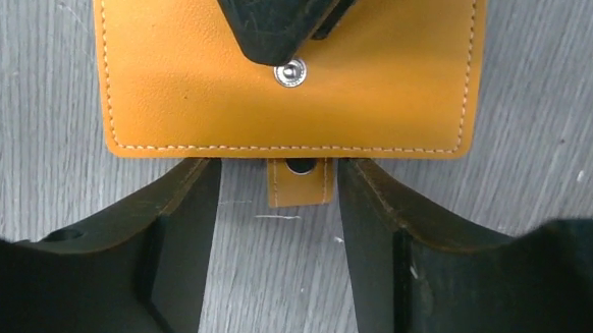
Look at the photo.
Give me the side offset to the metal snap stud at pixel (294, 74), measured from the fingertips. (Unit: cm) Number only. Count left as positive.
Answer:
-0.6
